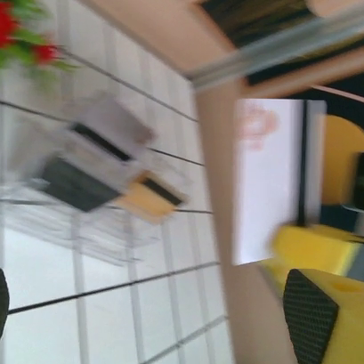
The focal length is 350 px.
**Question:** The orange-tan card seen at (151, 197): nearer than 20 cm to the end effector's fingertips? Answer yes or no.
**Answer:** No

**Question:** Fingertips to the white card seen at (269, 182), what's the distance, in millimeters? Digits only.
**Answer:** 115

